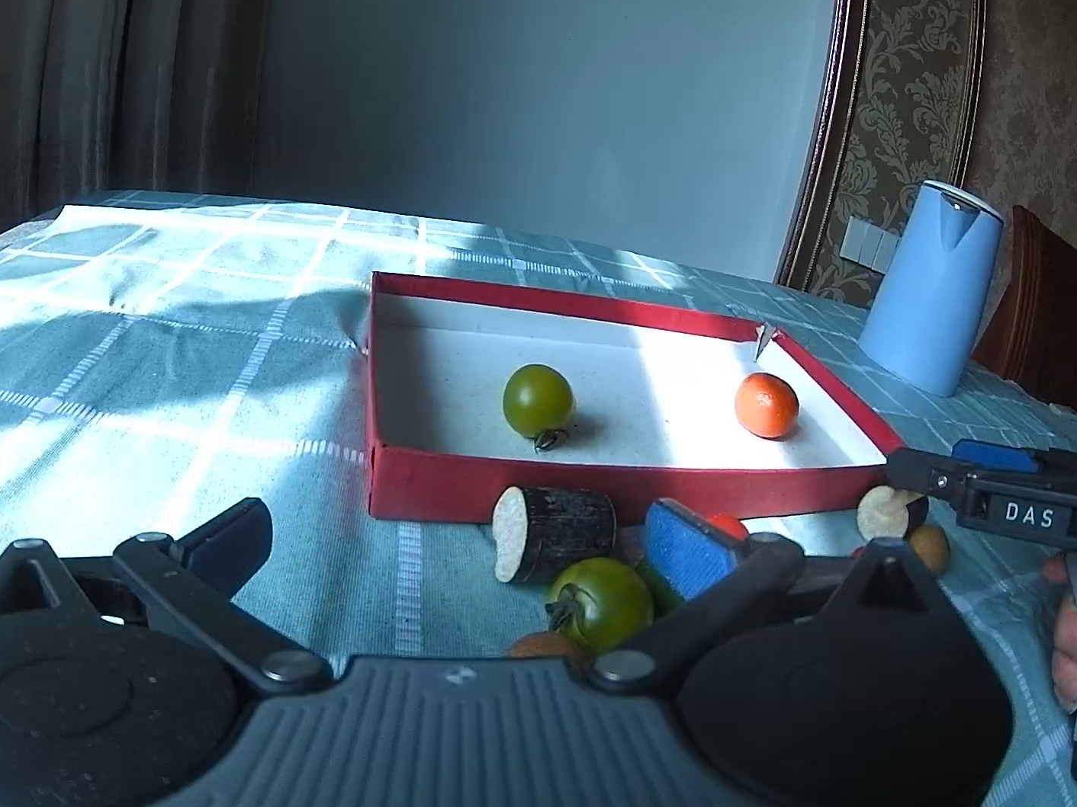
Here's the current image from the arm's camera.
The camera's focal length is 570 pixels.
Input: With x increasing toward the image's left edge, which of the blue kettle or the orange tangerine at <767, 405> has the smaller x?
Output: The blue kettle.
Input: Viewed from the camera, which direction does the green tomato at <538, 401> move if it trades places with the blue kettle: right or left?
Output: Right.
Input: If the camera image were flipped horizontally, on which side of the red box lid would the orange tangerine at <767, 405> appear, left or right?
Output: Left.
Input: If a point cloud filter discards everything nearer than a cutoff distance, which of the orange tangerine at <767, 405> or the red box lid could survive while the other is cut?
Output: The orange tangerine.
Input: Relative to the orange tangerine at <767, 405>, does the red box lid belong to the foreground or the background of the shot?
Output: The foreground.
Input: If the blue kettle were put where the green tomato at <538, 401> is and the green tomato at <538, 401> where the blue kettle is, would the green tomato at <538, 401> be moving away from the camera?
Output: Yes.
